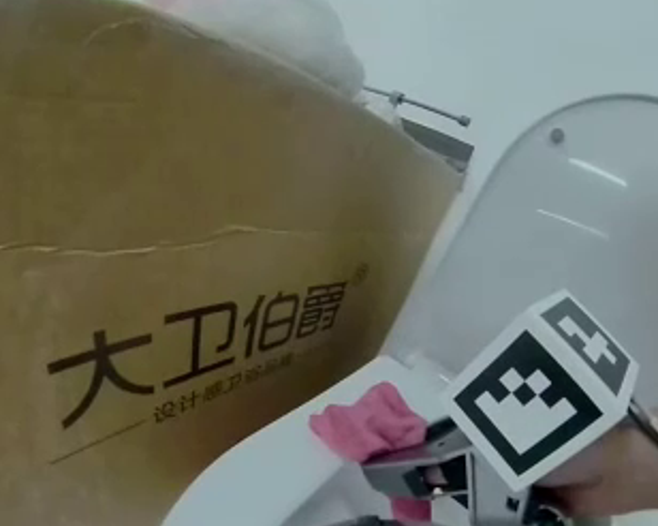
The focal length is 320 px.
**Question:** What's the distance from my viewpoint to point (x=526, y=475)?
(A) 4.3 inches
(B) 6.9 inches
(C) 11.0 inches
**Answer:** A

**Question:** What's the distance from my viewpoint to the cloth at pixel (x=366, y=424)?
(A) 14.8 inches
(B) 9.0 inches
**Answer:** B

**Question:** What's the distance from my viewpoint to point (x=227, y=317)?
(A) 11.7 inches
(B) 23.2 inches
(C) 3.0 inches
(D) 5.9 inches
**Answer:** A

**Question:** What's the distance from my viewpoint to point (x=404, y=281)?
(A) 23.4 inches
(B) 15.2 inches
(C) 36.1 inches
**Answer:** A

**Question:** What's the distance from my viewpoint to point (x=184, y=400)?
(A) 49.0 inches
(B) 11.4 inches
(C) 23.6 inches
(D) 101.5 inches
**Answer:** B

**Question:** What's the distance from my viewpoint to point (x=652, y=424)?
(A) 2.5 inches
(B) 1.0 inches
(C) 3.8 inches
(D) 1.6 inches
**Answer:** C

